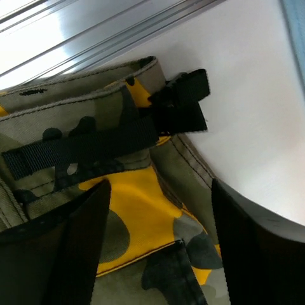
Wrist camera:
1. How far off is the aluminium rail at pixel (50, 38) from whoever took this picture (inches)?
It's about 5in away.
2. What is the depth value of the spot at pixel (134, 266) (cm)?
I'd say 15cm.
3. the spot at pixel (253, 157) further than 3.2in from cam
yes
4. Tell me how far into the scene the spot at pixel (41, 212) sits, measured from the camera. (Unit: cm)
Approximately 13cm.
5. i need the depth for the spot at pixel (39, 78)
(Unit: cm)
That's 14cm.
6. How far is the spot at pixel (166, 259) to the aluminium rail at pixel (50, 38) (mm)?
Just about 147mm.
